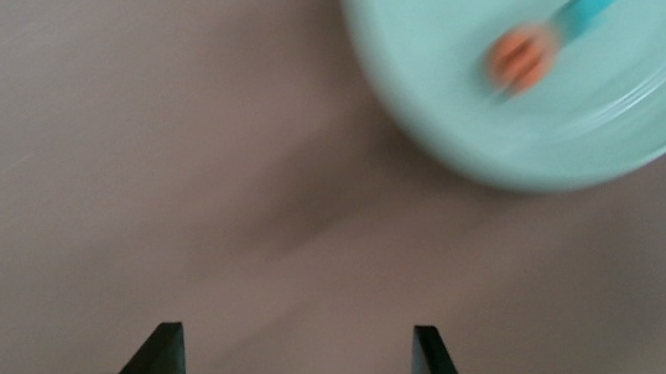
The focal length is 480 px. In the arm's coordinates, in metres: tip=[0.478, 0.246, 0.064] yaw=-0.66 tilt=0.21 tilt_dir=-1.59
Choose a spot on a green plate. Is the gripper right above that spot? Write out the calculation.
Green plate: at (431, 20)
Spot straight below the gripper: (290, 252)
Error right in the image ≈ 0.061 m
Error up in the image ≈ 0.107 m
Image right, in the arm's axes = (cos(yaw), sin(yaw)) = (cos(-0.66), sin(-0.66)) = (0.790, -0.613)
Image up, in the arm's axes = (-sin(yaw), cos(yaw)) = (0.613, 0.790)
Move = error right × image right + error up × image up = 0.061 × (0.790, -0.613) + 0.107 × (0.613, 0.790) = (0.114, 0.047) m
New position = tip + move = (0.478, 0.246) + (0.114, 0.047) = (0.592, 0.293) m
Length of the move = √(0.114² + 0.047²) = 0.123 m
Lined up (within 0.02 m)? 0.123 ≥ 0.02, so no
